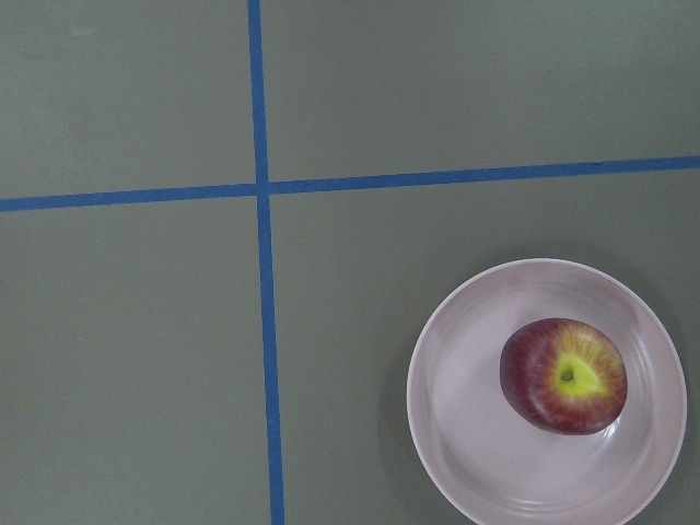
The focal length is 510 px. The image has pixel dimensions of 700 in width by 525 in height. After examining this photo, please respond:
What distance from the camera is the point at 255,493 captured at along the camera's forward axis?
383 millimetres

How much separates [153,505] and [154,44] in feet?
1.21

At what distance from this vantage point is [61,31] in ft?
1.39

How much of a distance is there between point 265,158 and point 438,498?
0.971 ft

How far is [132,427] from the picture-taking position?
1.274 feet

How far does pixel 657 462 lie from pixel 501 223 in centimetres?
20.7

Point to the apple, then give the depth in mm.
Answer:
[563,375], 319 mm

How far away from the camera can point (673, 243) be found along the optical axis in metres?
0.40

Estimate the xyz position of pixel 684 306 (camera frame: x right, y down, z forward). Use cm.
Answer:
(26.1, 3.3, 39.6)

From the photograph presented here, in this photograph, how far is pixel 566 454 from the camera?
380 millimetres

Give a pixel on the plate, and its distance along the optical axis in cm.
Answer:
(469,439), 38.1 cm

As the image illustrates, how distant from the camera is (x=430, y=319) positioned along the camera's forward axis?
0.37 m

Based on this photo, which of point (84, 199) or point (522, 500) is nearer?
point (522, 500)

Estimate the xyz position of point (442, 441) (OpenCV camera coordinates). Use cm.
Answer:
(6.9, 13.2, 37.9)

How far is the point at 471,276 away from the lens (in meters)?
0.40

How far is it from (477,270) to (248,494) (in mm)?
245

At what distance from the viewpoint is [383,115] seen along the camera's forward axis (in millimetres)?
413

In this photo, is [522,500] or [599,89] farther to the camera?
[599,89]
